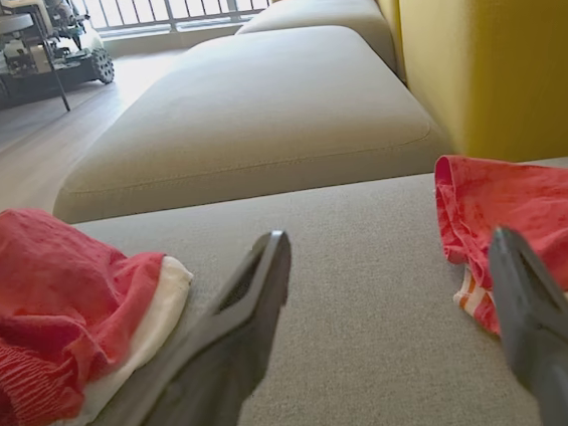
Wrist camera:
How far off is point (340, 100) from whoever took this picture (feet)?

Roughly 2.6 ft

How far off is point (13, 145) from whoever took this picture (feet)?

Roughly 7.4 ft

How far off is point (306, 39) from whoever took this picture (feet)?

Roughly 4.5 ft

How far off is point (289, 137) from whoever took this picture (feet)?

Roughly 2.3 ft

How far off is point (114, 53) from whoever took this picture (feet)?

Roughly 13.1 ft

